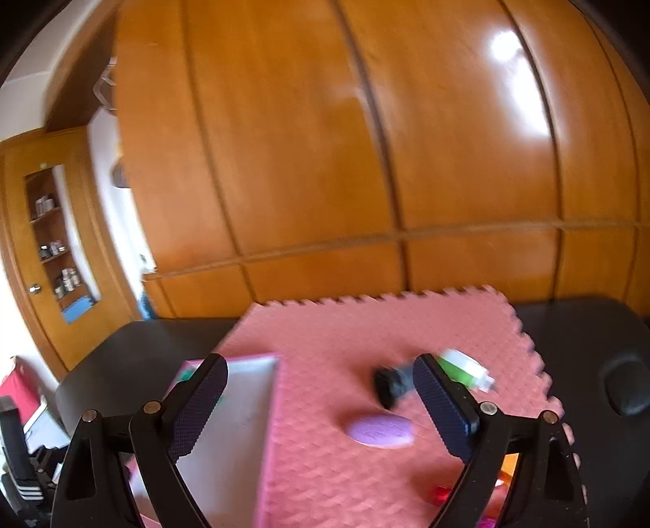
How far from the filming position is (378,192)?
0.438 m

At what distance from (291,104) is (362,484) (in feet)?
1.964

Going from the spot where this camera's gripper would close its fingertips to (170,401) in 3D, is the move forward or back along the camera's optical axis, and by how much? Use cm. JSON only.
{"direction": "back", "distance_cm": 6.0}

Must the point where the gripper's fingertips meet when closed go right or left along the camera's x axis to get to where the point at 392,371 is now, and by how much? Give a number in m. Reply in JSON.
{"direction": "right", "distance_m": 0.083}

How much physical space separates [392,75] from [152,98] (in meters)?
0.629

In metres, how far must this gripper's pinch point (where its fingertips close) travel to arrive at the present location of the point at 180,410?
0.079

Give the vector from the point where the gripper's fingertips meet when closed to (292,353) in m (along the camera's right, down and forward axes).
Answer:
(-0.048, 0.083, 0.291)

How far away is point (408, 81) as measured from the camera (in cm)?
32.2

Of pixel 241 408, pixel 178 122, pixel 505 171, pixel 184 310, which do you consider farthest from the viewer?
pixel 184 310

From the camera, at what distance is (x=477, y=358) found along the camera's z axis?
11.93 inches

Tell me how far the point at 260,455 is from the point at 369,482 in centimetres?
13.1

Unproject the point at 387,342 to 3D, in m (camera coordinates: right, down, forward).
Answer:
(0.111, 0.096, 0.392)

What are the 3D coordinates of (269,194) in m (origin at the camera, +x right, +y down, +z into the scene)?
(-0.106, -0.188, 0.495)

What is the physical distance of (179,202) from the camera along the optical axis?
565mm

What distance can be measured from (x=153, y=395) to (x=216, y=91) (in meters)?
0.668

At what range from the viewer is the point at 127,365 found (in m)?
0.524

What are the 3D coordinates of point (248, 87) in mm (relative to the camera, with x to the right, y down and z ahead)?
(-151, -413, 392)

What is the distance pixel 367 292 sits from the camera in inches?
21.21

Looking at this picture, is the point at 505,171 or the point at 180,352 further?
the point at 180,352

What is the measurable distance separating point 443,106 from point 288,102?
0.295m

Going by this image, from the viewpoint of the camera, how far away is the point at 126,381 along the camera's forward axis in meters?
0.451

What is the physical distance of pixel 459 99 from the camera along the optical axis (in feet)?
1.015

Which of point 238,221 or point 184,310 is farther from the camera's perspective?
point 184,310

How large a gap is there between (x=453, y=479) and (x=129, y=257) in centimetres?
212.4

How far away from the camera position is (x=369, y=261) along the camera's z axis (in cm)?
50.5

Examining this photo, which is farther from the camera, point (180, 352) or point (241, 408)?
point (180, 352)

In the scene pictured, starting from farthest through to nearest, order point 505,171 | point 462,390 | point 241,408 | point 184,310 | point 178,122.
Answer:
1. point 184,310
2. point 178,122
3. point 505,171
4. point 241,408
5. point 462,390
